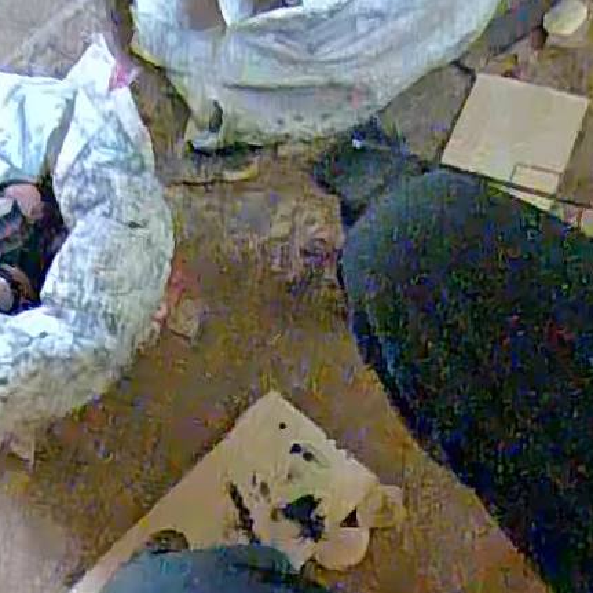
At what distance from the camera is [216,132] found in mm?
1031

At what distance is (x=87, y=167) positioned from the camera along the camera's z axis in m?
0.752

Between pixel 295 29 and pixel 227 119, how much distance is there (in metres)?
0.132

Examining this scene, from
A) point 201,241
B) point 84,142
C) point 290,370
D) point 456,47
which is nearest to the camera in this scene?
point 84,142

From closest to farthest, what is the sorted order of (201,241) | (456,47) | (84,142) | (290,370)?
1. (84,142)
2. (290,370)
3. (201,241)
4. (456,47)

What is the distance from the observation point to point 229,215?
3.265 ft

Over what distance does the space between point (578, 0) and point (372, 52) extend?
0.894 feet

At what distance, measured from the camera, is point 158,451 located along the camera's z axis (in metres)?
0.771

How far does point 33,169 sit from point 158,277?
0.597ft

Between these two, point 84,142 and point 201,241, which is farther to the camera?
point 201,241

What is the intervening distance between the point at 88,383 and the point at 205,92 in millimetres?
458

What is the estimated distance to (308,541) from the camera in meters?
0.739

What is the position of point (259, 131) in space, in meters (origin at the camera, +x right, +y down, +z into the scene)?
(-0.044, -0.195, 1.032)

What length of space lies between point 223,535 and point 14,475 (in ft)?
0.602

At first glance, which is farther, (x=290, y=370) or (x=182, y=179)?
(x=182, y=179)

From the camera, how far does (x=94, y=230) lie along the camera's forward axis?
0.721m

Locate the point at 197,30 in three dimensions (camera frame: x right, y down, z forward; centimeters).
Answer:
(-11.8, -31.8, 104.5)

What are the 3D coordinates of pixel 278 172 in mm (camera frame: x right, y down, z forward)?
(-21, -145, 1026)

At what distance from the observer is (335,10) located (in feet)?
3.117

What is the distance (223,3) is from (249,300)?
39.0 centimetres

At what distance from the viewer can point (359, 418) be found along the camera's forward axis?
0.814 metres

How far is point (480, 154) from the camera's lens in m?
1.087
